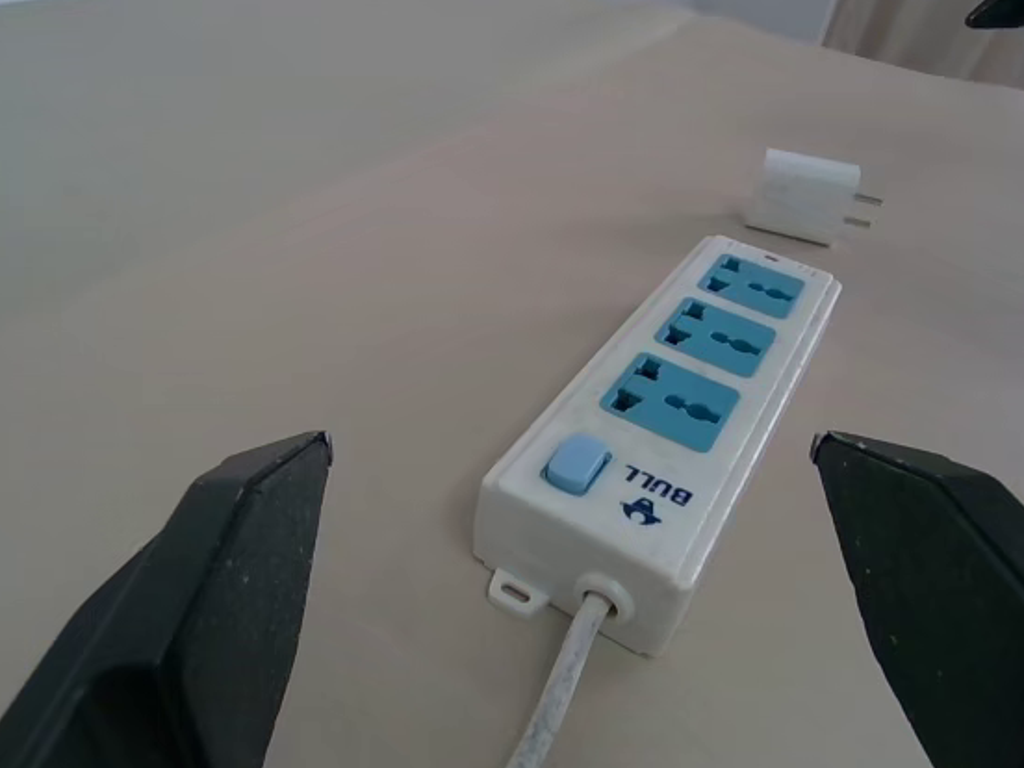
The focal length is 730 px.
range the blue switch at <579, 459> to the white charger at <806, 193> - 25 cm.
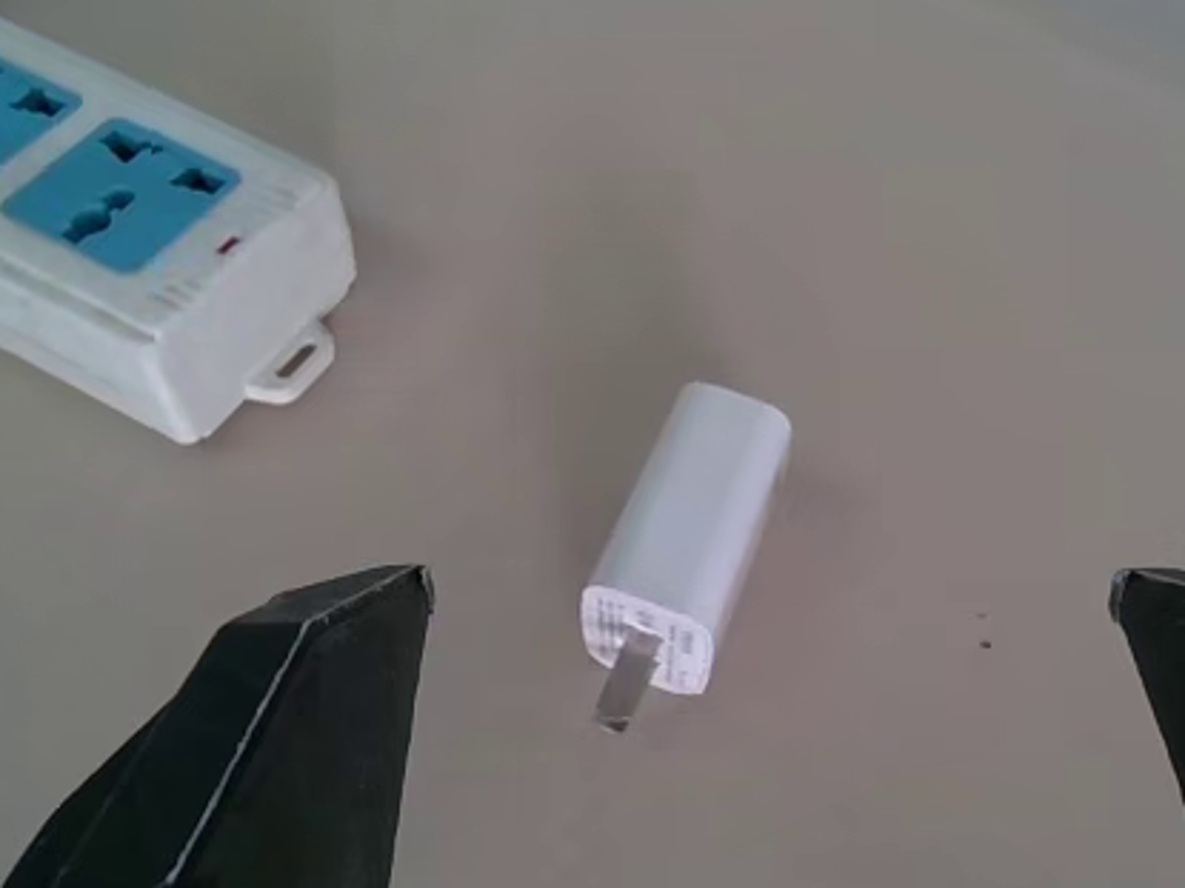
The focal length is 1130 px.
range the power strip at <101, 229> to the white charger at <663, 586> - 13 cm.
